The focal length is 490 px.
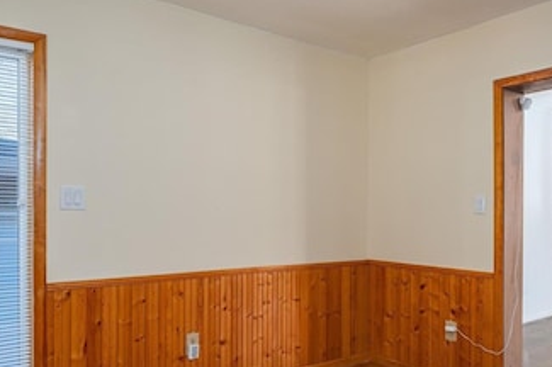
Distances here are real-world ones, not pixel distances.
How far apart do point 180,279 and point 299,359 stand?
1.20 meters

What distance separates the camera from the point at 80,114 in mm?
2841

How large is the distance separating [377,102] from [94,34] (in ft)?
7.50

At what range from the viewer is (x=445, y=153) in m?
3.63

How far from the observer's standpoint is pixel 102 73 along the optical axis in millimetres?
2936

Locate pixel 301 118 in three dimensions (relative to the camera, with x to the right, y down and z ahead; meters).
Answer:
(0.20, -0.49, 3.80)

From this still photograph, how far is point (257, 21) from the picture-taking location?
347 cm

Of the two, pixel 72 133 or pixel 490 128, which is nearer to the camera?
pixel 72 133

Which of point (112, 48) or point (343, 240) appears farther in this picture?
point (343, 240)

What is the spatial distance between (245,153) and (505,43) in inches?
74.5

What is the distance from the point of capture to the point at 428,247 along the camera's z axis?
3.69 m

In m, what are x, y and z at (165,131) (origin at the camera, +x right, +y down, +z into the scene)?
(-0.69, -0.31, 3.14)

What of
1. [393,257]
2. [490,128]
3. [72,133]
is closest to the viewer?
[72,133]

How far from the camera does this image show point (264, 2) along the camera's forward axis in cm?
316

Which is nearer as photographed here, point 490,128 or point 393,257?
point 490,128

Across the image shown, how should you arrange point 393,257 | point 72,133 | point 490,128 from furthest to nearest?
point 393,257 → point 490,128 → point 72,133

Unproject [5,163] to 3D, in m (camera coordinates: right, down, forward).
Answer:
(-1.43, -0.09, 2.68)

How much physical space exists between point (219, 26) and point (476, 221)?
2.22m

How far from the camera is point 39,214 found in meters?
2.68

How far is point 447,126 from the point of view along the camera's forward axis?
3631mm

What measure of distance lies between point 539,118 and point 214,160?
13.9 ft

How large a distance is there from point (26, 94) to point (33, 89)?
0.15ft

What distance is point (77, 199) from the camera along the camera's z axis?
2.79 m
